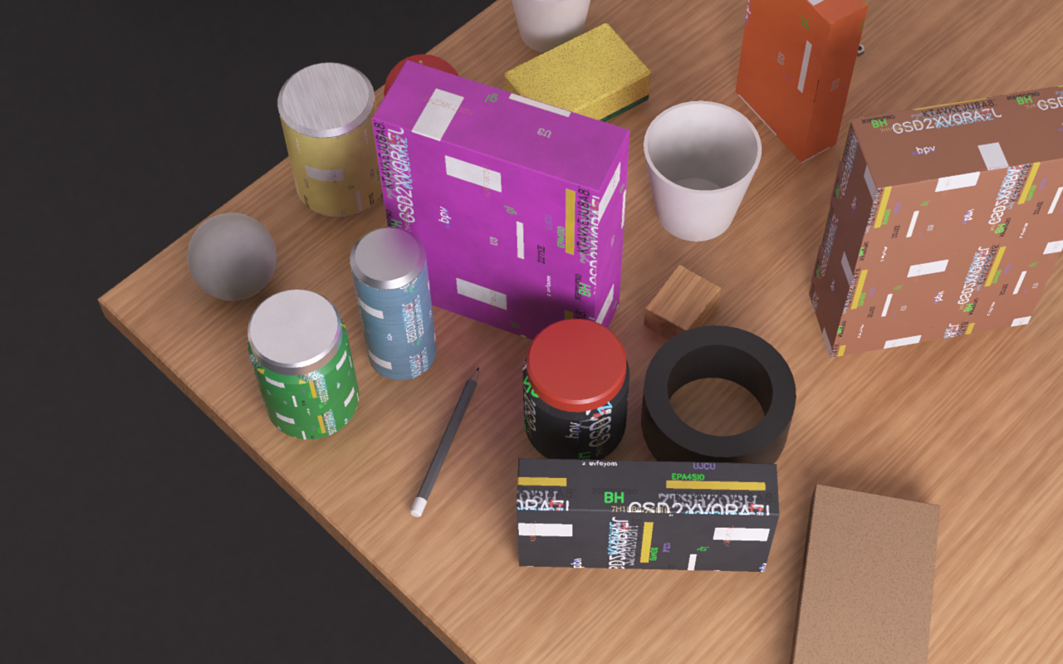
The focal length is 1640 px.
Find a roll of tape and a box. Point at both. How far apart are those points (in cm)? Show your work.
Roll of tape: at (729, 363), depth ≈ 122.0 cm
Box: at (941, 222), depth ≈ 111.5 cm
Gap in the image plane ≈ 16.4 cm
Depth gap = 122.0 - 111.5 = 10.5 cm
Straight-line distance = √(gap in the image plane² + depth gap²) = √(16.4² + 10.5²) = 19.5 cm
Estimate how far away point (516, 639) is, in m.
1.133
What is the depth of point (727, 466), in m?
1.096
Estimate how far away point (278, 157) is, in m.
2.300
